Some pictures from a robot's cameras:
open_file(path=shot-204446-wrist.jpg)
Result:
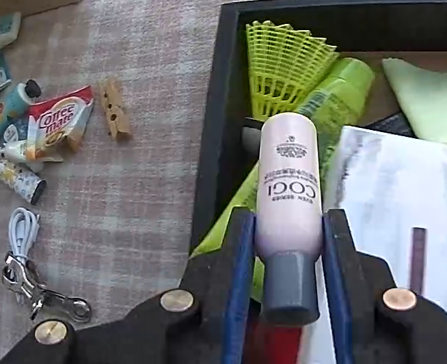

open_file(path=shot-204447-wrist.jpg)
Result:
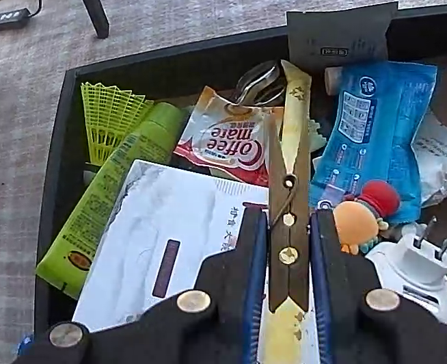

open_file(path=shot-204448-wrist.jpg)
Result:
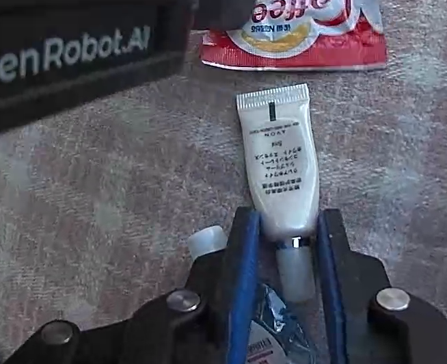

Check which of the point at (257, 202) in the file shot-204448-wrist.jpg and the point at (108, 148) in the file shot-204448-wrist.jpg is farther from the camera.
point at (108, 148) in the file shot-204448-wrist.jpg
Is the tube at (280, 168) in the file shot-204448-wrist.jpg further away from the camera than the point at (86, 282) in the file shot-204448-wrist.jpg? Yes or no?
no
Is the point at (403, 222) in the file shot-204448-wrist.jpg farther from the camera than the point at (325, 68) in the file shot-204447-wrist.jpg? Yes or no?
no
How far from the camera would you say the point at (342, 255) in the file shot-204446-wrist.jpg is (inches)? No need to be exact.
4
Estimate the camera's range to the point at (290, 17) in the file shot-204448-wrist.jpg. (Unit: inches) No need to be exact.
5
